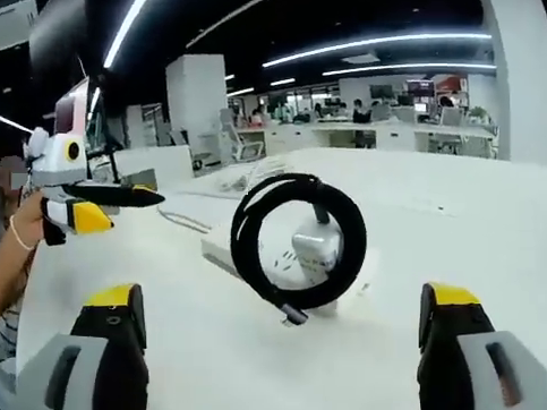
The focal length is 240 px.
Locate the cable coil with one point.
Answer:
[299,242]

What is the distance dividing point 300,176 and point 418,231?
0.807 ft

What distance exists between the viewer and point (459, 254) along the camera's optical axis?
0.752ft

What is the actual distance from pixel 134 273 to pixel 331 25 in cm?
475.0

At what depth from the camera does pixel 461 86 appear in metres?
3.440

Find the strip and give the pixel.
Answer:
(225, 250)

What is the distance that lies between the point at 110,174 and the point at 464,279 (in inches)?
83.10

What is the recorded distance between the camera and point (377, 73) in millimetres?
4268

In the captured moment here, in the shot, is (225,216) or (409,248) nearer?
(409,248)

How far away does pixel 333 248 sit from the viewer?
0.545 feet

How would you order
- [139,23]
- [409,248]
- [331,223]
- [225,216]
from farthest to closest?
[139,23], [225,216], [409,248], [331,223]

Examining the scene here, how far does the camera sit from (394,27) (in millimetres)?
3047

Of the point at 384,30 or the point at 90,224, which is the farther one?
the point at 384,30

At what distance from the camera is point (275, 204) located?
0.154m

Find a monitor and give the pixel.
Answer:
(65,39)

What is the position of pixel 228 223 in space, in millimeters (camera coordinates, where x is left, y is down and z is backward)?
(64, 27, -335)

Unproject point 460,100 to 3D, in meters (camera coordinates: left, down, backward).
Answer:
(-3.969, -2.139, -3.553)

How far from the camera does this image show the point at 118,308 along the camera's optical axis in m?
0.078

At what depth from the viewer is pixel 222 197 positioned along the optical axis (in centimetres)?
54.9

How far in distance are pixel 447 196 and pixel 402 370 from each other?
1.331ft
